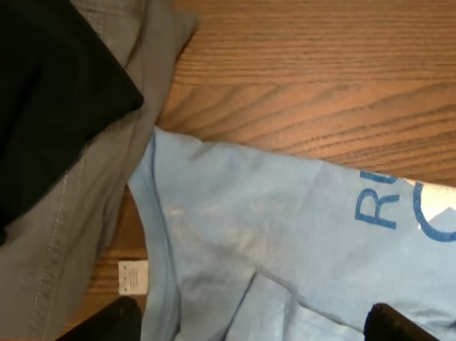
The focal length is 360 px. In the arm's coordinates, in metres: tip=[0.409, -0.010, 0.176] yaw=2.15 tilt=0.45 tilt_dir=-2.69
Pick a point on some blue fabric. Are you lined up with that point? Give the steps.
Blue fabric: at (292, 239)
Where the gripper would land: (239, 231)
Error right in the picture ≈ 0.042 m
Error up in the picture ≈ -0.006 m
Picture right, in the arm's axes = (cos(yaw), sin(yaw)) = (cos(2.15), sin(2.15)) = (-0.547, 0.837)
Picture up, in the arm's axes = (-sin(yaw), cos(yaw)) = (-0.837, -0.547)
Move = error right × picture right + error up × picture up = 0.042 × (-0.547, 0.837) + (-0.006) × (-0.837, -0.547) = (-0.018, 0.038) m
Goal = tip + move = (0.409, -0.010) + (-0.018, 0.038) = (0.391, 0.028) m
Length of the move = √((-0.018)² + 0.038²) = 0.042 m
Lined up (within 0.02 m)? 0.042 ≥ 0.02, so no
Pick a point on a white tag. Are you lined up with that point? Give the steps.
White tag: at (133, 275)
Where the gripper would land: (239, 231)
Error right in the picture ≈ -0.082 m
Error up in the picture ≈ -0.035 m
Picture right, in the arm's axes = (cos(yaw), sin(yaw)) = (cos(2.15), sin(2.15)) = (-0.547, 0.837)
Picture up, in the arm's axes = (-sin(yaw), cos(yaw)) = (-0.837, -0.547)
Move = error right × picture right + error up × picture up = -0.082 × (-0.547, 0.837) + (-0.035) × (-0.837, -0.547) = (0.074, -0.049) m
Goal = tip + move = (0.409, -0.010) + (0.074, -0.049) = (0.483, -0.059) m
Length of the move = √(0.074² + (-0.049)²) = 0.089 m
Lined up (within 0.02 m)? 0.089 ≥ 0.02, so no
